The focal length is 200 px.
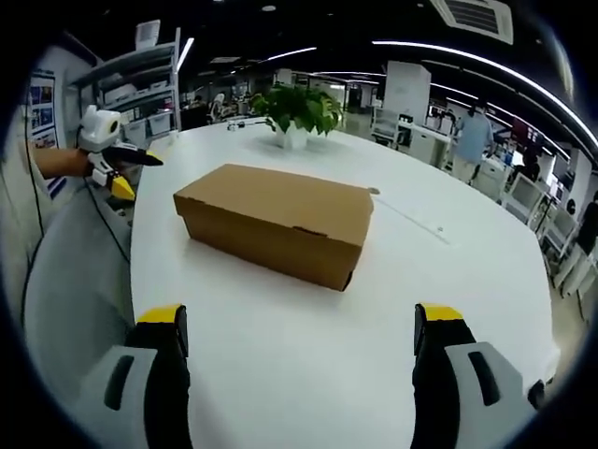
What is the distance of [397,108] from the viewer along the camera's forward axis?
437.3 centimetres

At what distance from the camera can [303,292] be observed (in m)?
0.261

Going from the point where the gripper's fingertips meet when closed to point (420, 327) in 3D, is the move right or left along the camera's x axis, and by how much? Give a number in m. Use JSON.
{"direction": "right", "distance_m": 0.049}

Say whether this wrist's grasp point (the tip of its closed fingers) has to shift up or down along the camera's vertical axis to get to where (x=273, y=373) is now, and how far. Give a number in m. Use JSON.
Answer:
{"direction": "down", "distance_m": 0.112}

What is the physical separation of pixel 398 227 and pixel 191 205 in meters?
0.400

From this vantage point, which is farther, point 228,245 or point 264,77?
point 264,77

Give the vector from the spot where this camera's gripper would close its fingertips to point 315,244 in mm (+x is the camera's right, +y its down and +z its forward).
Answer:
(6, -29, 96)

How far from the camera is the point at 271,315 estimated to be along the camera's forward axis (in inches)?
9.02

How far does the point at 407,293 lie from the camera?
0.256 m

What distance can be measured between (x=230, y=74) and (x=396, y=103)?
17.125ft

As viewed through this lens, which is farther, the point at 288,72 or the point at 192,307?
the point at 288,72

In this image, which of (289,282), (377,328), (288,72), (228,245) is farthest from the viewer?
(288,72)

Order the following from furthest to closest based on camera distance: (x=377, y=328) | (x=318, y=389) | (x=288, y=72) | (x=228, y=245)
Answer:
(x=288, y=72)
(x=228, y=245)
(x=377, y=328)
(x=318, y=389)

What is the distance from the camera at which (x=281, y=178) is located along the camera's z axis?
335mm

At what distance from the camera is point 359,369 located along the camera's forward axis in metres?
0.171

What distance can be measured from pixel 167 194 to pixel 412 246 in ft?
2.070

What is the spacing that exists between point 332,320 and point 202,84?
22.996 feet

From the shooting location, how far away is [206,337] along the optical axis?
0.635ft

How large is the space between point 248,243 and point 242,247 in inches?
0.70

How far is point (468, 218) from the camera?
436 millimetres

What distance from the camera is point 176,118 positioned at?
66.34 inches

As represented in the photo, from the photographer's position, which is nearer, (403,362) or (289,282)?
(403,362)

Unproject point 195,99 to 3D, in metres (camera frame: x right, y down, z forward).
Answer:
(-3.285, -3.833, 4.711)

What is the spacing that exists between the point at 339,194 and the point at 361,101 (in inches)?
248.34

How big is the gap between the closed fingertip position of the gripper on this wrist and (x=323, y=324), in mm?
121

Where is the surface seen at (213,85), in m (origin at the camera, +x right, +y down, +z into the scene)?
(-2.786, -4.370, 4.801)

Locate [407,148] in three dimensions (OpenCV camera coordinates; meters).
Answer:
(1.840, -1.245, 2.842)
